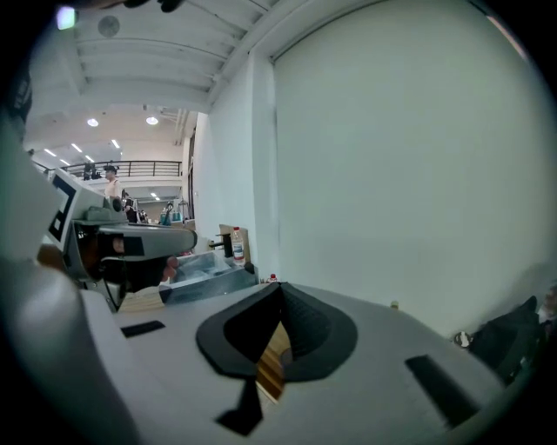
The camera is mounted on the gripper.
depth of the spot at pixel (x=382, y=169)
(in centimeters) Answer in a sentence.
The spot at pixel (x=382, y=169) is at a depth of 44.2 centimeters.
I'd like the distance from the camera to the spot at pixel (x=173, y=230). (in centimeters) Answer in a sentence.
The camera sees the spot at pixel (x=173, y=230) at a depth of 11.5 centimeters.
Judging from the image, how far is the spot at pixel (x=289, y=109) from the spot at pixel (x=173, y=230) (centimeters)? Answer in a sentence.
The spot at pixel (x=173, y=230) lies at a distance from the spot at pixel (x=289, y=109) of about 99.9 centimeters.
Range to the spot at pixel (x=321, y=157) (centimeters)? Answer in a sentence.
The estimated depth of the spot at pixel (x=321, y=157) from the camera is 63.2 centimeters.
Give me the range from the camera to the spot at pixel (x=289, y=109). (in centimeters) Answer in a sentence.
The estimated depth of the spot at pixel (x=289, y=109) from the camera is 74.8 centimeters.
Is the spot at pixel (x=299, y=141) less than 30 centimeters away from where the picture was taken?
Nope
